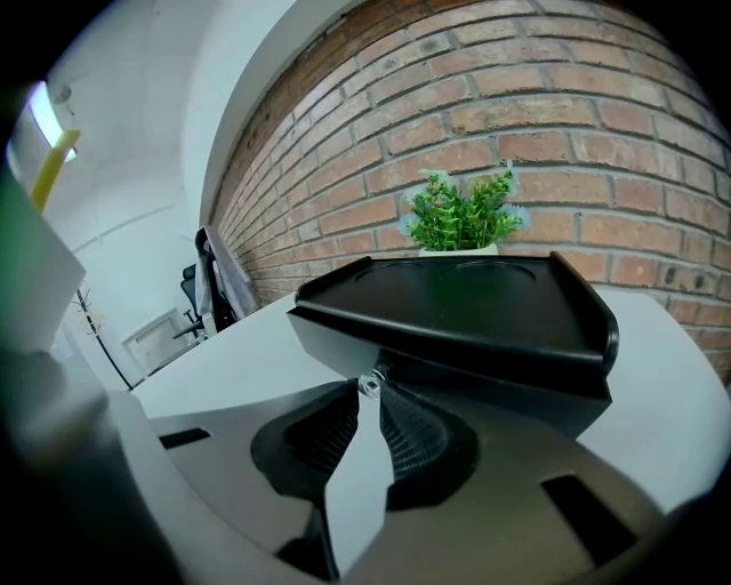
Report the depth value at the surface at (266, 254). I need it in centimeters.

Depth: 78.1 centimeters.

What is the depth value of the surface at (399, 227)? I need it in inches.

Roughly 13.2 inches.

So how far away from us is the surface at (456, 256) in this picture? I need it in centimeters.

Somewhere near 18.1 centimeters.

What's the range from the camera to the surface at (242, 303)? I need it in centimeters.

Maybe 95.7 centimeters.

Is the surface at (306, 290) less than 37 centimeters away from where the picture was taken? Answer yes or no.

yes

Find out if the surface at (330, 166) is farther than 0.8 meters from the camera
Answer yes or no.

no

